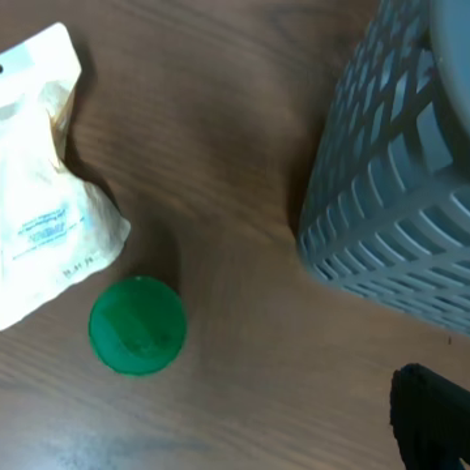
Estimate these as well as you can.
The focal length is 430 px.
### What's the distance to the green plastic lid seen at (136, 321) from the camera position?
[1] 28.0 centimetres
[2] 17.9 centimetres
[1]

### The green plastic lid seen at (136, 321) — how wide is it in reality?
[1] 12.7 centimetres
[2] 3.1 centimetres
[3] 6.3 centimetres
[3]

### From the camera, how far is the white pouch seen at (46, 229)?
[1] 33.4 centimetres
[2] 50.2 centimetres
[1]

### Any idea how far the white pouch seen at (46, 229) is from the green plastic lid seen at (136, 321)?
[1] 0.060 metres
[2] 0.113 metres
[2]

